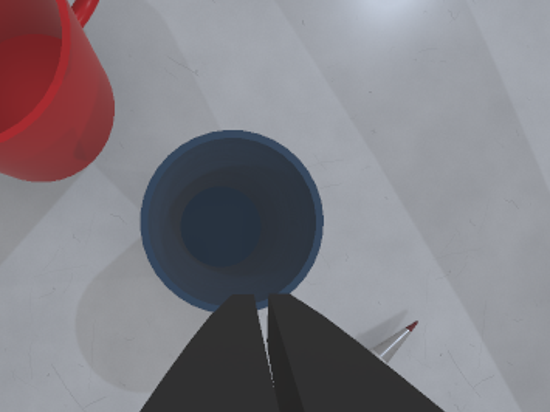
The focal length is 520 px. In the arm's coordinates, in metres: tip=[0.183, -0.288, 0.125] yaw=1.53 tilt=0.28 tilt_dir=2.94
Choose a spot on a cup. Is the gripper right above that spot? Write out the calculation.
Cup: at (231, 219)
Spot straight below the gripper: (221, 272)
Error right in the picture ~ 0.006 m
Error up in the picture ~ 0.028 m
Picture right, in the arm's axes = (cos(yaw), sin(yaw)) = (cos(1.53), sin(1.53)) = (0.041, 0.999)
Picture up, in the arm's axes = (-sin(yaw), cos(yaw)) = (-0.999, 0.041)
Move = error right * picture right + error up * picture up = 0.006 * (0.041, 0.999) + 0.028 * (-0.999, 0.041) = (-0.028, 0.007) m
Goal = tip + move = (0.183, -0.288) + (-0.028, 0.007) = (0.155, -0.281) m
Length of the move = sqrt((-0.028)**2 + 0.007**2) = 0.029 m
Lined up (within 0.02 m)? 0.029 >= 0.02, so no
